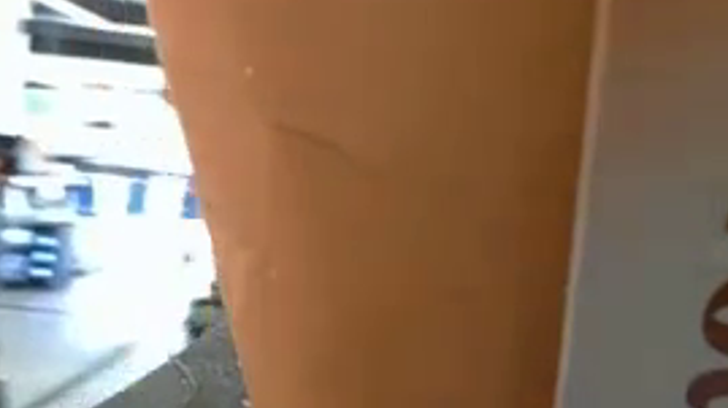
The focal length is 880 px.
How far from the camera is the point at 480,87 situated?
1.88 inches

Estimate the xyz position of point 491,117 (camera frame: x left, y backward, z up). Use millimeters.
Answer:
(-7, -48, 5)

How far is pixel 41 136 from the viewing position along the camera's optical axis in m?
4.162

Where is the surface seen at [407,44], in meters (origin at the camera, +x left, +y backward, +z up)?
(-0.002, -0.048, 0.009)

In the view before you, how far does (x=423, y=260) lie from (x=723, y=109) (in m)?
0.020

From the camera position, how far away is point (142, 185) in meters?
4.312

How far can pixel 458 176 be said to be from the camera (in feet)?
0.167

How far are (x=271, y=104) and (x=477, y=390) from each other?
2.3 centimetres

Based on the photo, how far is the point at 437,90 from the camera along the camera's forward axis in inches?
1.91

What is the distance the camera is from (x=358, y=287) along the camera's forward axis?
58mm

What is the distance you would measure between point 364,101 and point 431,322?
0.052 ft

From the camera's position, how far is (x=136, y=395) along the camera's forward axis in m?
0.073

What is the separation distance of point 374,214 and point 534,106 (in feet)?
0.041

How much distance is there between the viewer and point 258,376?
0.225 ft

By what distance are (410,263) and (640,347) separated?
1.6 cm

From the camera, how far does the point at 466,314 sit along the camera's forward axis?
56 mm

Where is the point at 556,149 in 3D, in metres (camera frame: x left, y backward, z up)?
(-0.011, -0.049, 0.003)

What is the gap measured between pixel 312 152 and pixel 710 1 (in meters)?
0.025
